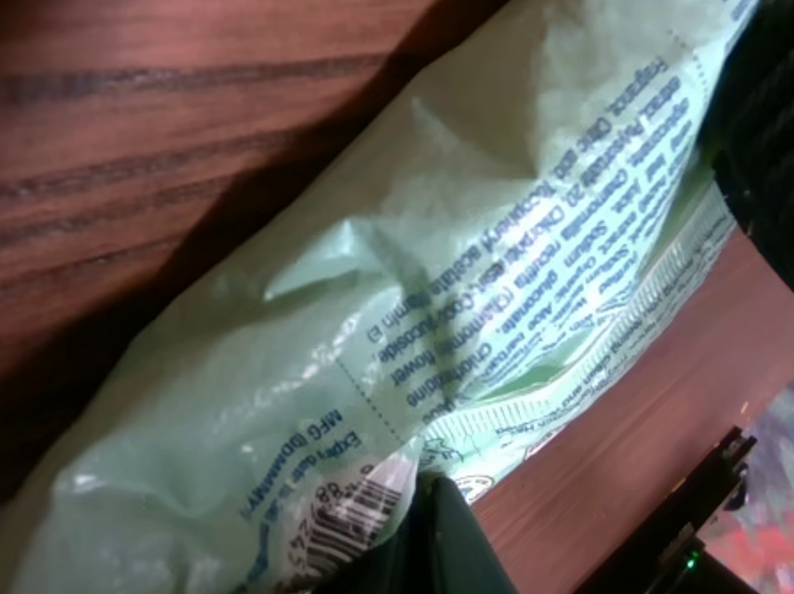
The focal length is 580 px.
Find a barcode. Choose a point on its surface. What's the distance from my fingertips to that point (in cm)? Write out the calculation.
Where the fingertips would meet: at (405, 503), depth ≈ 9.5 cm
Barcode: at (349, 520), depth ≈ 6.5 cm
Forward = object depth - fingertip depth = 6.5 - 9.5 = -3.0 cm
Right of the fingertips ≈ -0.6 cm
Down from the fingertips ≈ -0.9 cm
Total distance = sqrt(forward^2 + right^2 + down^2) = sqrt((-3.0)^2 + (-0.6)^2 + (-0.9)^2) = 3.2 cm
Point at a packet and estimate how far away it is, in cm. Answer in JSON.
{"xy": [416, 326], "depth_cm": 6.2}
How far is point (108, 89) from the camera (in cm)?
4.5
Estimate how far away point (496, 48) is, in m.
0.060
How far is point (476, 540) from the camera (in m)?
0.070
